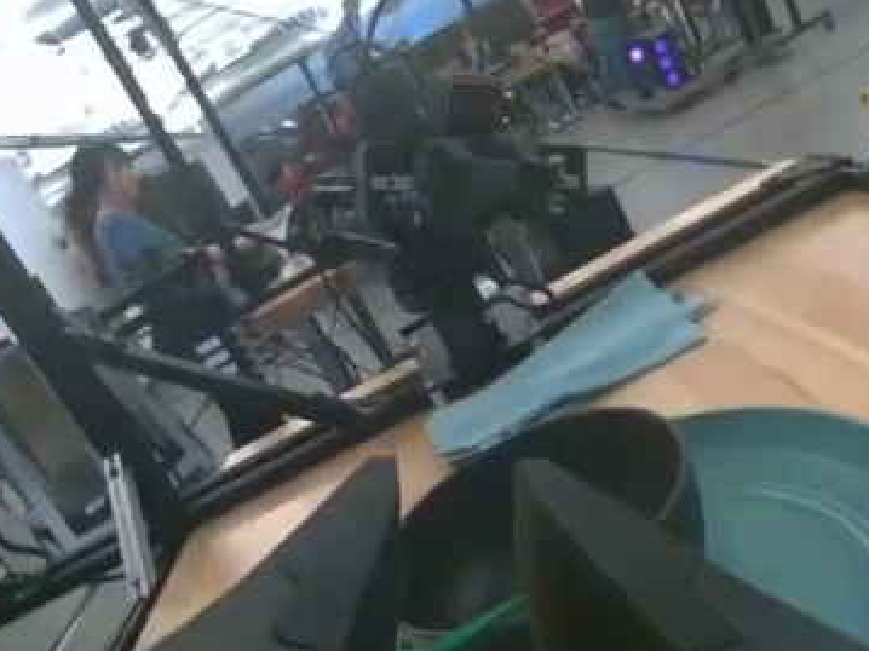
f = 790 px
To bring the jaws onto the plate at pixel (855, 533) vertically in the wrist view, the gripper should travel 12.5 cm down.
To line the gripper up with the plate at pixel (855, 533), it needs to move 18.6 cm to the right.
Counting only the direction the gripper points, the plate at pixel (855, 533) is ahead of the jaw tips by 19.1 cm.
